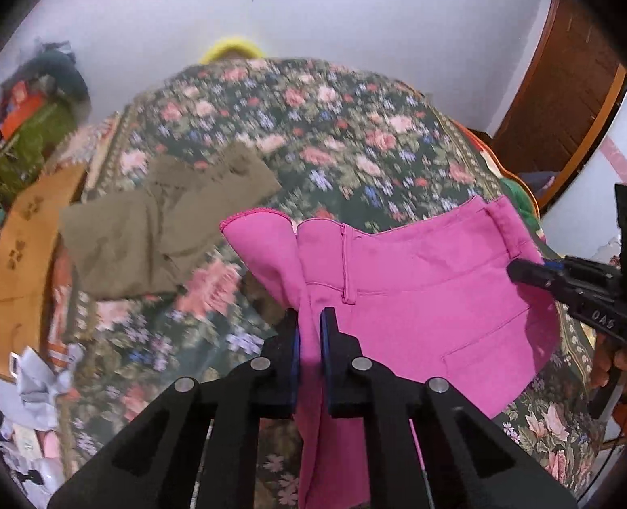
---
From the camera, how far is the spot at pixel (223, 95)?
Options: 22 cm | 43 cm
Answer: 43 cm
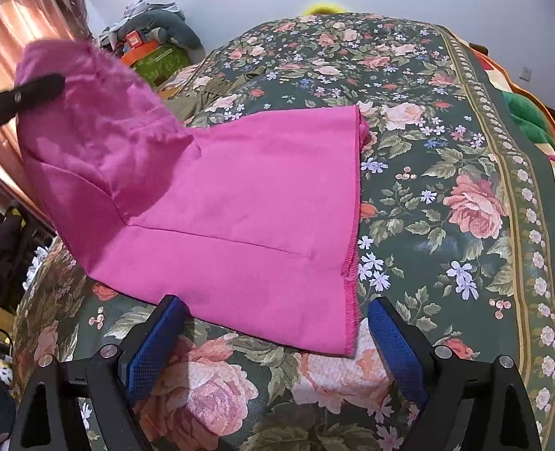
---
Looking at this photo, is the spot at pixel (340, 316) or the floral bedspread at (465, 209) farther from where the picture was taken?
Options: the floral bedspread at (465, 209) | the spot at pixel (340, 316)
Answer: the floral bedspread at (465, 209)
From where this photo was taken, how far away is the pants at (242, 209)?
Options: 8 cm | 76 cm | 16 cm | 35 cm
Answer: 16 cm
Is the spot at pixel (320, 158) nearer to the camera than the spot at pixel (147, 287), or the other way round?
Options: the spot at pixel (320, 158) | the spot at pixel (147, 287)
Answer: the spot at pixel (147, 287)
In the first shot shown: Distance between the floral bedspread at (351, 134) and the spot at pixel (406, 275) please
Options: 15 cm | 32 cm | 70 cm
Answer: 32 cm
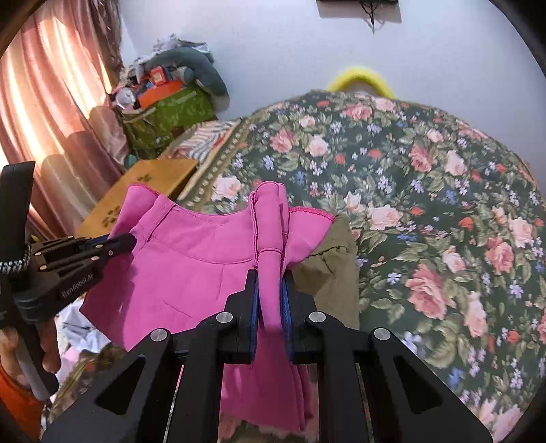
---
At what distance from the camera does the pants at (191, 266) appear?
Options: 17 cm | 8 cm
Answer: 17 cm
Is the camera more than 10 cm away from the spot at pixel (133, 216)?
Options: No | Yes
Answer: Yes
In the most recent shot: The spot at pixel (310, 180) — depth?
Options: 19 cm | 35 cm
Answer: 35 cm
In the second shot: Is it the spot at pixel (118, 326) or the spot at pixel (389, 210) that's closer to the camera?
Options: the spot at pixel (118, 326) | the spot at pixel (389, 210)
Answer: the spot at pixel (118, 326)
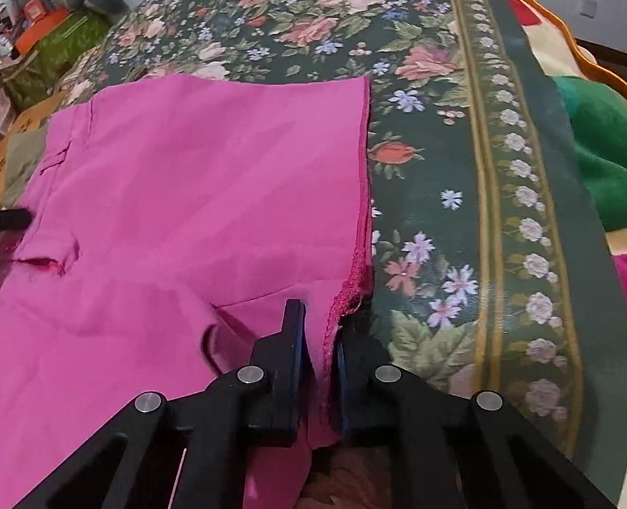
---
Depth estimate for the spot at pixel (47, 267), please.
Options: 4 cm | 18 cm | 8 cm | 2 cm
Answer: 18 cm
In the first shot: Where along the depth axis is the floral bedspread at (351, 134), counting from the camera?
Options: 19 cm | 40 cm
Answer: 40 cm
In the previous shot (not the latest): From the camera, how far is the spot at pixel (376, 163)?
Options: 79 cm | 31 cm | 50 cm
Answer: 31 cm
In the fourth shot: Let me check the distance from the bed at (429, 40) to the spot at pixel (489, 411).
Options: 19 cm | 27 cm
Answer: 27 cm
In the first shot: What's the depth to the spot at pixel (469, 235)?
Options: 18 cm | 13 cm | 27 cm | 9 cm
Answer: 18 cm
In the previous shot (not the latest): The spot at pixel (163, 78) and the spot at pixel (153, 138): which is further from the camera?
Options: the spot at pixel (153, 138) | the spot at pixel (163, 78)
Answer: the spot at pixel (153, 138)
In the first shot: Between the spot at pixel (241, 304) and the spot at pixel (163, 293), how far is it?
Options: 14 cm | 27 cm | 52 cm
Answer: 14 cm
